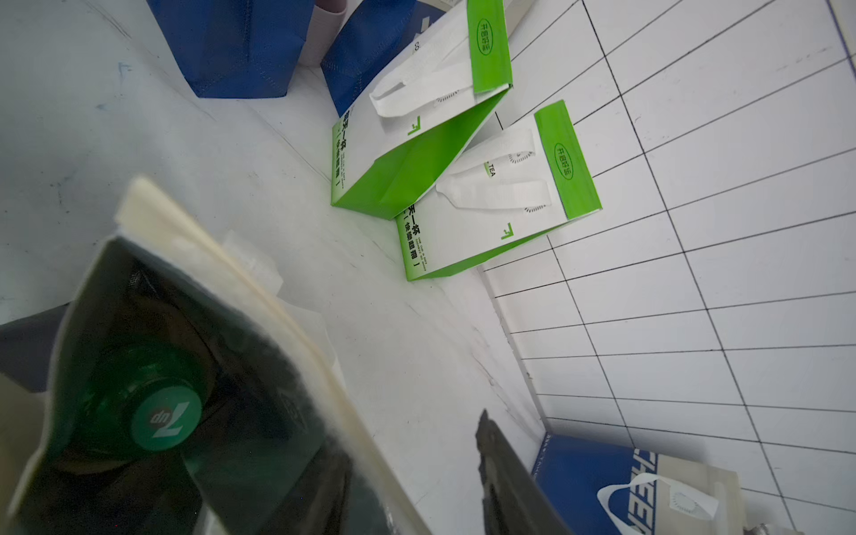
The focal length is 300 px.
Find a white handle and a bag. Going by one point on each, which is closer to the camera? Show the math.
White handle: pixel (705, 502), depth ~ 37.1 cm
Bag: pixel (518, 186), depth ~ 32.7 cm
Compare the depths: 32.7 < 37.1
Answer: bag
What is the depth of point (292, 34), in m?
0.333
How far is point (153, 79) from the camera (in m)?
0.323
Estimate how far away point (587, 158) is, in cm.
44.4
